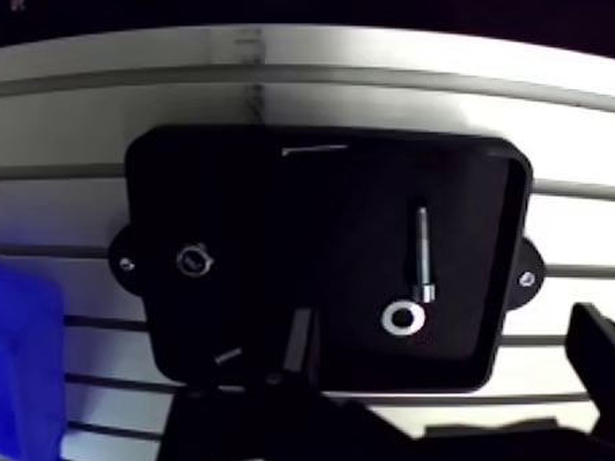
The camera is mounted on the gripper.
Input: Quick check: width of the washer seen at (x=399, y=306)? In millimeters, please.
Output: 24 millimeters.
Input: From this vantage point, how far off is the washer seen at (x=399, y=306)? In millimeters, please.
Output: 285 millimeters.
